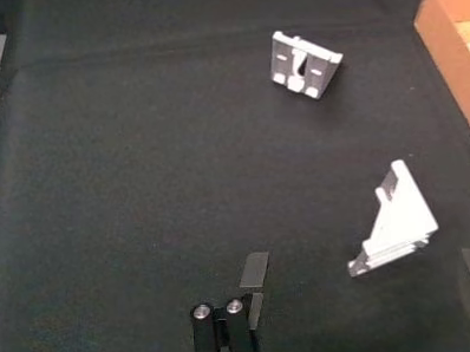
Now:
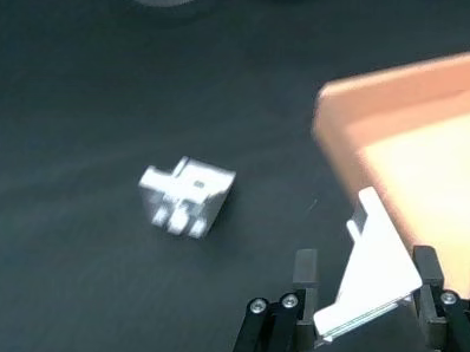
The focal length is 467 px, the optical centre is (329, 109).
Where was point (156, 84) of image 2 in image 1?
out of view
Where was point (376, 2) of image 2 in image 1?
out of view
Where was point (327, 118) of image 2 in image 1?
[432, 11]
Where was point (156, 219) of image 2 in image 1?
[276, 78]
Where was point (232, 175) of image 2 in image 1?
[340, 55]
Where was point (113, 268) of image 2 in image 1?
[242, 113]
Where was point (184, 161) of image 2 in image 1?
[298, 38]
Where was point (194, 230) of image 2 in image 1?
[310, 92]
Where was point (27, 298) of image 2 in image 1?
[174, 125]
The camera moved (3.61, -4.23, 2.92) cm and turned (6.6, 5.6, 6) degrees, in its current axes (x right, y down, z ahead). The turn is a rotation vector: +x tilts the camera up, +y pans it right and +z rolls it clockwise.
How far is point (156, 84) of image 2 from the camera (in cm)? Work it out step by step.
Same point in image 1: out of view, so can't triangulate
Estimated depth ≈ 33.3 cm
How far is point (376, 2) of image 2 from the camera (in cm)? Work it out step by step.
Same point in image 1: out of view, so can't triangulate
Estimated depth ≈ 45.5 cm
